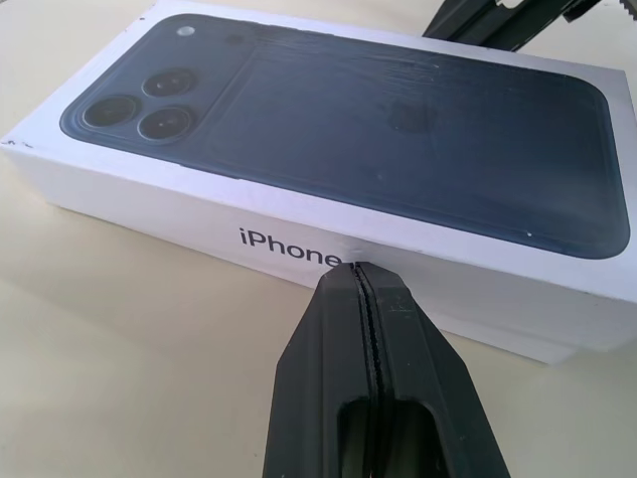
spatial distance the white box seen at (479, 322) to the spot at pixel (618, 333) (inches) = 1.2
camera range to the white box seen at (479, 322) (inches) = 4.2
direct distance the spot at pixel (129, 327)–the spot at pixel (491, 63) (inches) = 5.6
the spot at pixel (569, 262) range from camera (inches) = 3.4
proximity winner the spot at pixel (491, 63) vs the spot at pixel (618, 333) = spot at pixel (618, 333)
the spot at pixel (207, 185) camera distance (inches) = 3.9
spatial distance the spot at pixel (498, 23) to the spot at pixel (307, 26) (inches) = 2.7
